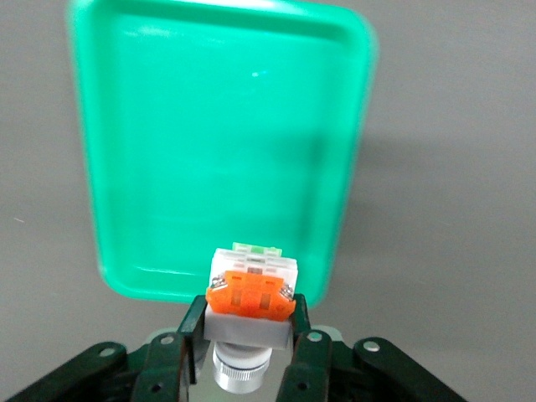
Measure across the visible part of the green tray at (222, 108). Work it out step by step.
Actual size ≈ 27.8 cm
Edges: (84, 147), (355, 154)
Apparent size = sqrt((355 - 84)^2 + (154 - 147)^2) = 271 px
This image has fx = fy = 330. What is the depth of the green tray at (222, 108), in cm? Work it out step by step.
Distance from the camera = focal length * actual size / apparent size = 330 * 27.8 / 271 = 33.9 cm
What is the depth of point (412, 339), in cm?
46.8
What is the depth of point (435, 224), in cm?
39.2
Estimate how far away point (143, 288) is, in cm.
40.0
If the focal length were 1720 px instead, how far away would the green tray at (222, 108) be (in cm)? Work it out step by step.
Distance from the camera = focal length * actual size / apparent size = 1720 * 27.8 / 271 = 176.4 cm
